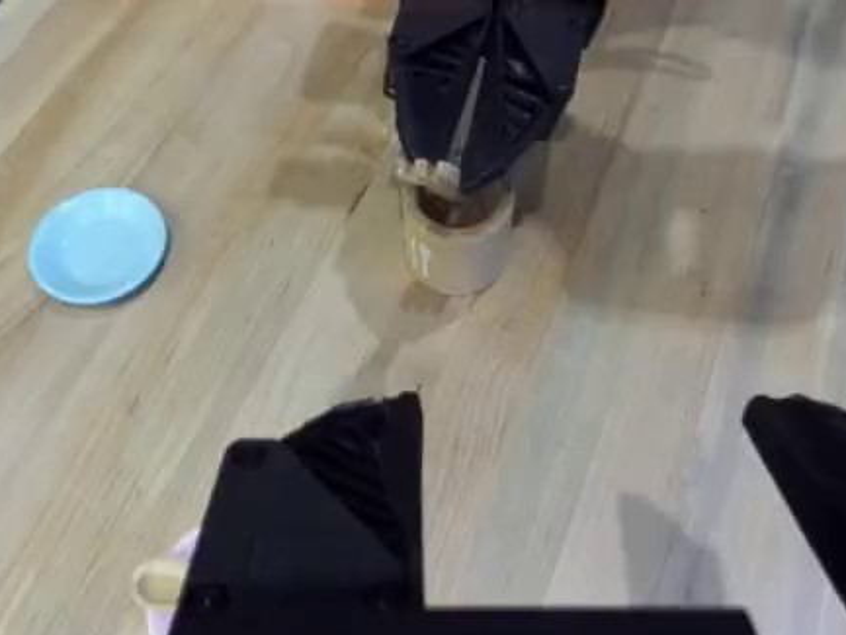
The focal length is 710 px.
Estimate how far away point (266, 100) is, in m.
0.472
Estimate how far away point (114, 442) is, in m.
0.375
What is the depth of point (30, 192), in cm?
44.4
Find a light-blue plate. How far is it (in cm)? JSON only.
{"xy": [102, 235], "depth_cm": 42.5}
